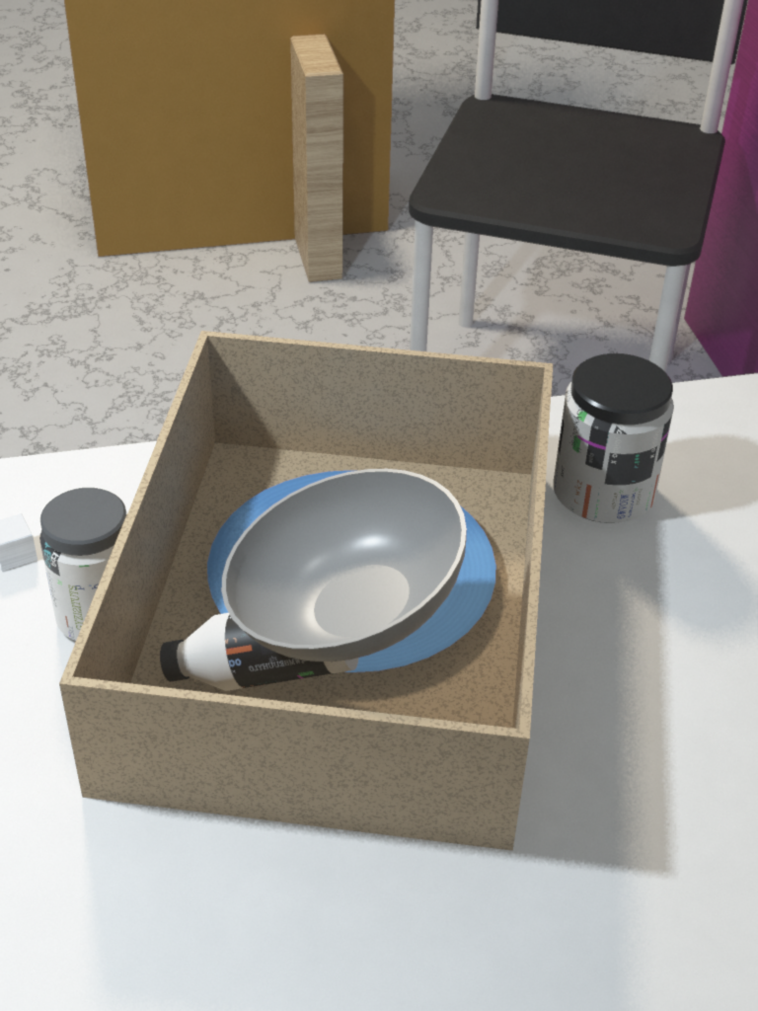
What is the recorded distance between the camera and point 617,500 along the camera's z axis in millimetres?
1150

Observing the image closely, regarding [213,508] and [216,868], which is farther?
[213,508]

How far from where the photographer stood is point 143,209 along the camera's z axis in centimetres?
271.5

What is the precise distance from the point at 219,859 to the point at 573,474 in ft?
1.46

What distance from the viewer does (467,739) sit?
855mm

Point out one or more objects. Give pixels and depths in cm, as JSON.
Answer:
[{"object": "bowl", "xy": [346, 565], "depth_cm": 99.4}]

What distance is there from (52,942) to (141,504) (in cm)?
31.2

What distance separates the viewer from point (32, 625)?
1072 millimetres

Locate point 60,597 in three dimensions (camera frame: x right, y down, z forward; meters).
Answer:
(-0.239, 0.069, 1.026)

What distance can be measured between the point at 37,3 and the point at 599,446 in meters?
3.13

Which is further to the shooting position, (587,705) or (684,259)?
(684,259)

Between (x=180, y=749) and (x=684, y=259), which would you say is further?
(x=684, y=259)

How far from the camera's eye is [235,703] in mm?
862

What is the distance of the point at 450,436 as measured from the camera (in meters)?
1.20

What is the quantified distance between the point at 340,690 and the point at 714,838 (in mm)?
288

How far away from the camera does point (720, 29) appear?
212.5 centimetres

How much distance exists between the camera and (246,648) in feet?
3.21

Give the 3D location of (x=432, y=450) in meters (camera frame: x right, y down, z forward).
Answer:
(0.048, -0.049, 1.214)
